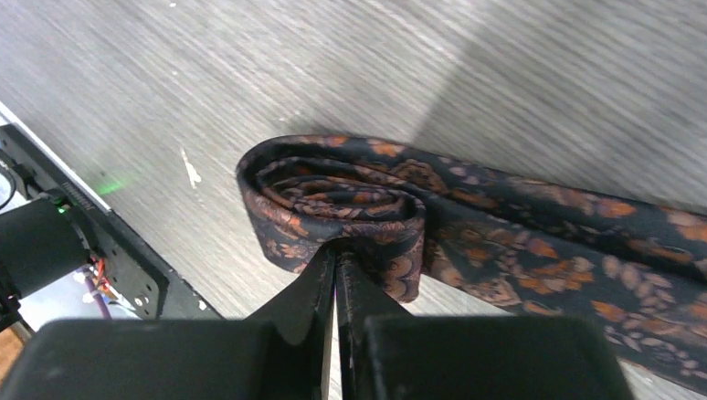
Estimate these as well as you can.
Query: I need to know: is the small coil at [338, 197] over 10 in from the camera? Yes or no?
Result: No.
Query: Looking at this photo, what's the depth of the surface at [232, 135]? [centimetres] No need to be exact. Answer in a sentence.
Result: The z-distance from the camera to the surface at [232, 135] is 18 cm.
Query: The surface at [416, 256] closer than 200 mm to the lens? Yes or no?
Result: Yes.
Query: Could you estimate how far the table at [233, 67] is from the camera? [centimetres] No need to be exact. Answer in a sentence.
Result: The z-distance from the camera to the table at [233, 67] is 16 cm.
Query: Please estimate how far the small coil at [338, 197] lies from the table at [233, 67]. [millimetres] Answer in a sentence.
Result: Measured point to point, the small coil at [338, 197] and the table at [233, 67] are 74 mm apart.
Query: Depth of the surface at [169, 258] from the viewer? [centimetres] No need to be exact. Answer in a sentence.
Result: From the lens, the surface at [169, 258] is about 27 cm away.
